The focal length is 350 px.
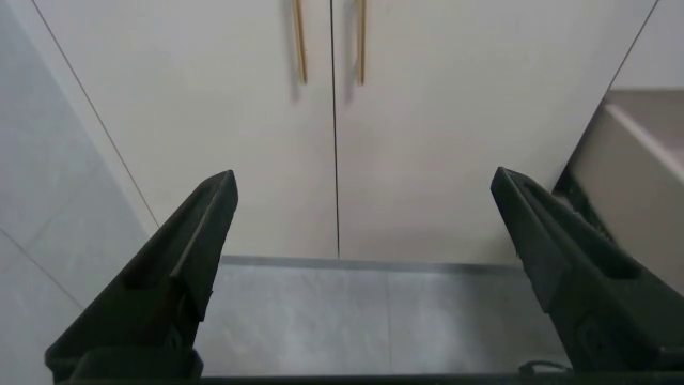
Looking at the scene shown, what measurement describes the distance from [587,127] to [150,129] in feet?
2.519

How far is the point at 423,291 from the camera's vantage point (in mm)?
921

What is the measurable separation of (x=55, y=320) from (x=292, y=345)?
1.532 ft

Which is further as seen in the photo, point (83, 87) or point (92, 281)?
point (92, 281)

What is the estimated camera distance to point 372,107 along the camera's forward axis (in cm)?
56.7

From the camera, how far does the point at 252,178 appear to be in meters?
0.688

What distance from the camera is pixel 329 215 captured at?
2.476 ft

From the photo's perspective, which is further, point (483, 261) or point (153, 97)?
point (483, 261)

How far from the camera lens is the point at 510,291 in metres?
0.905

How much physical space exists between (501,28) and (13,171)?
72.7 centimetres

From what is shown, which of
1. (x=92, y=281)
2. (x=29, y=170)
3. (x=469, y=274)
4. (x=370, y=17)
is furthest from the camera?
(x=469, y=274)

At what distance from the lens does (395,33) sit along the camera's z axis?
0.482 m

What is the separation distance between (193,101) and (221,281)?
55.8 cm

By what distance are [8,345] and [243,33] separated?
0.573 meters

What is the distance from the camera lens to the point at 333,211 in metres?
0.746

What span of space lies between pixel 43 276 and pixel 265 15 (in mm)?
544

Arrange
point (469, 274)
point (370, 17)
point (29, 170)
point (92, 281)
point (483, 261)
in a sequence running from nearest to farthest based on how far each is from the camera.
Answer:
point (370, 17) → point (29, 170) → point (92, 281) → point (483, 261) → point (469, 274)

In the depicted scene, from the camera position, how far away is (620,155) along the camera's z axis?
51.9cm

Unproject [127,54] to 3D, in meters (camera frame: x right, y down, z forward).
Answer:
(-0.324, -0.218, 0.522)

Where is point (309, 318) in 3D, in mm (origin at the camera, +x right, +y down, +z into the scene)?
(-80, 306, 879)

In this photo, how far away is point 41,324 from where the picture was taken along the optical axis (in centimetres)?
55.8

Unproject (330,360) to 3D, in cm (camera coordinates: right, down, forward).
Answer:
(-2.4, 37.8, 80.0)
